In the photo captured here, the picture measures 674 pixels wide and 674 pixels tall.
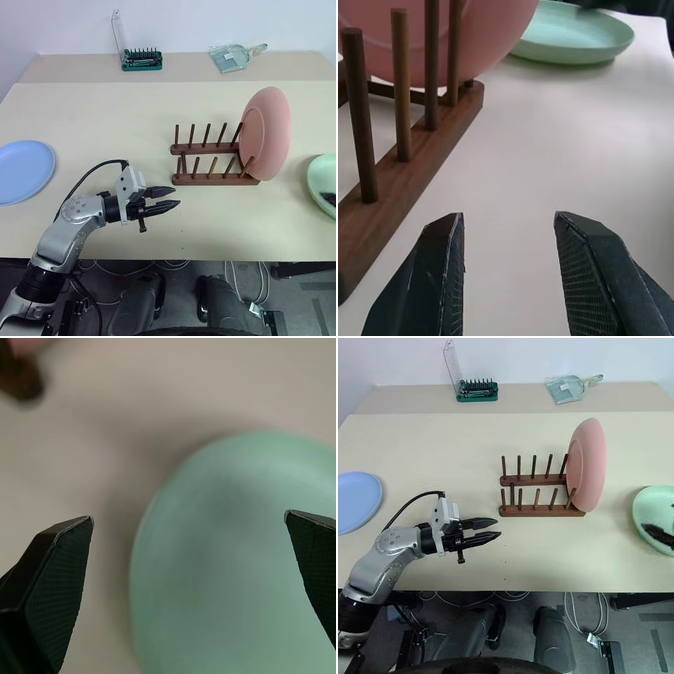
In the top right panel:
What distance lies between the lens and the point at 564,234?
9.3cm

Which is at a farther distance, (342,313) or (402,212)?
(402,212)

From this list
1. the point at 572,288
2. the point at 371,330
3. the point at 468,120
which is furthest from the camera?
the point at 468,120

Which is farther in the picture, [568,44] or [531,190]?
[568,44]

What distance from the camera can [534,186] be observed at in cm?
23.6

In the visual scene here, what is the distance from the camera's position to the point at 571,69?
0.411m

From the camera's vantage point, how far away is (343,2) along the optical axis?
251mm

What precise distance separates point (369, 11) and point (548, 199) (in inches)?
6.74

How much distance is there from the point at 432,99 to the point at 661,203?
15.5cm

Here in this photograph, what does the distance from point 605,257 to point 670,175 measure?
0.218 metres

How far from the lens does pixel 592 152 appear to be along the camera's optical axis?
11.00 inches

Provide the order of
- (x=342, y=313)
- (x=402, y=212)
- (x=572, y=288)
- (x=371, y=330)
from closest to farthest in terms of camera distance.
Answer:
(x=371, y=330), (x=572, y=288), (x=342, y=313), (x=402, y=212)

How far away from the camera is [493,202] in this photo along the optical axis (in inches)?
8.58

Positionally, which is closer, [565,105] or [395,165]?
[395,165]

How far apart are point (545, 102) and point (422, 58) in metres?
0.118

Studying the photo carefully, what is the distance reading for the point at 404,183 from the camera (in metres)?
0.193

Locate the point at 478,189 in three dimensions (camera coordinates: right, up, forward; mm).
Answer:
(-17, -13, 226)

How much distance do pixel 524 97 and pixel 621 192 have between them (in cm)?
13.5

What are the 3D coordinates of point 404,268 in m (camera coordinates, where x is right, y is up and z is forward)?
(-0.020, -0.020, 0.072)

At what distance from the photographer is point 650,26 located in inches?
23.69

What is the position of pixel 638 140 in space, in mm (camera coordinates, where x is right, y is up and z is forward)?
(102, 22, 305)

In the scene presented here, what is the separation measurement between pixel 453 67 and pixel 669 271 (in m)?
0.178

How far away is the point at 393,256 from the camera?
6.90 inches
